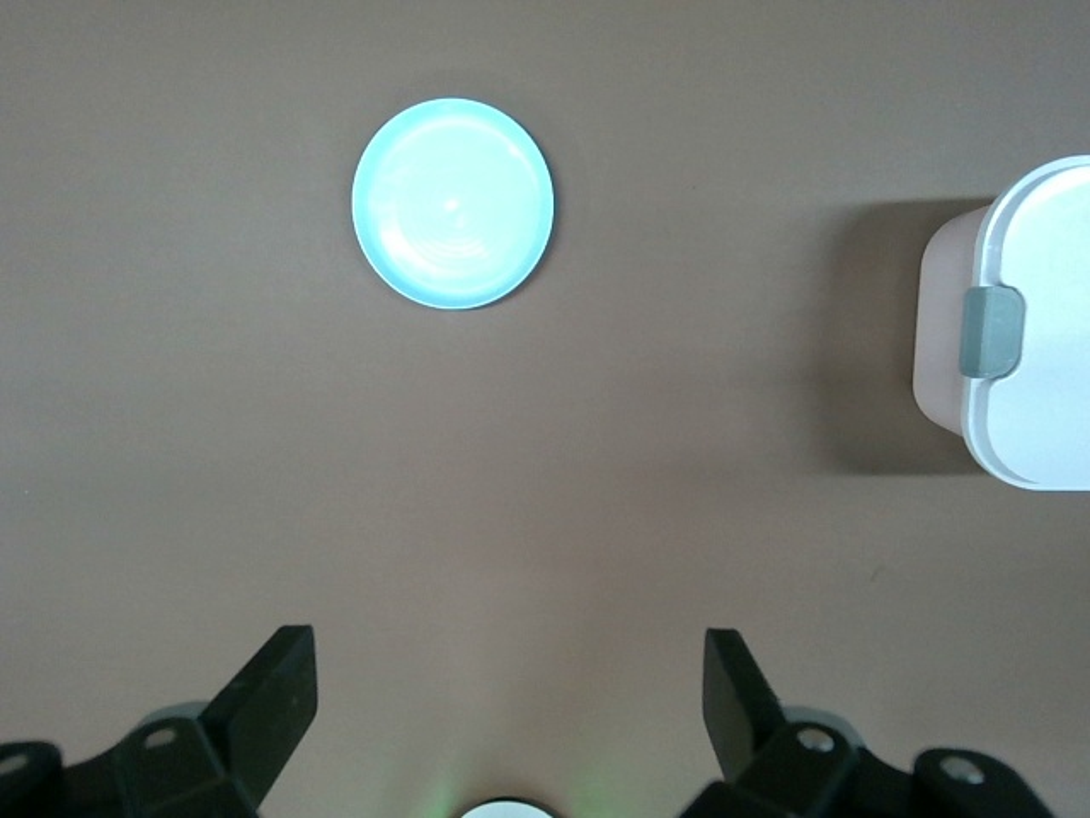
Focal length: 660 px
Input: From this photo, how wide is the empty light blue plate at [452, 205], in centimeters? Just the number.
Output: 18.6
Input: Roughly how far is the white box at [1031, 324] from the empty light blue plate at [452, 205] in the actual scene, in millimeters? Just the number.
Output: 475
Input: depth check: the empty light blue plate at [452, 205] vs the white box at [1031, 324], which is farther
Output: empty light blue plate
